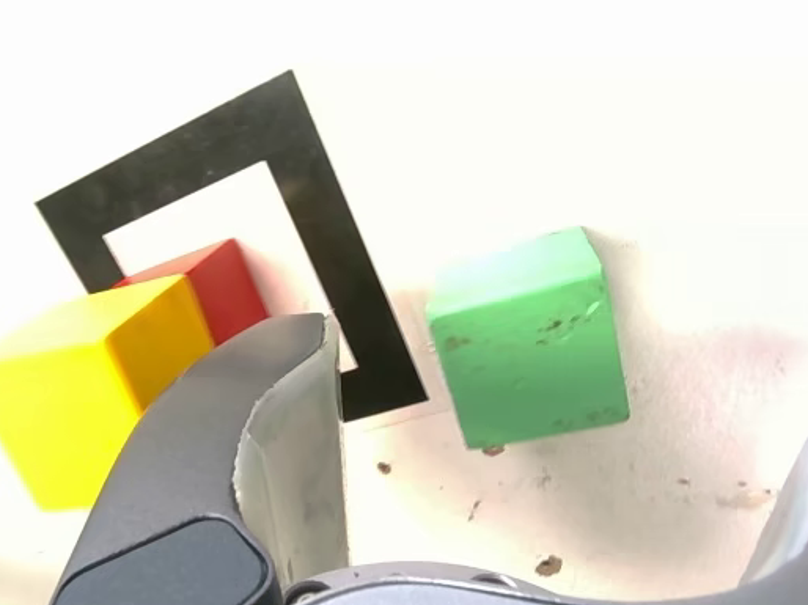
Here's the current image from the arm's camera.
**In the camera's image, would moving the green cube seen at (521,318) straight to the right head it toward the yellow cube seen at (63,388)?
1: no
2: yes**
1: no

**After a 90-degree counterclockwise rotation of the image, is the yellow cube seen at (63,388) positioned above or below the green cube seen at (521,318)?
1: above
2: below**
2: below

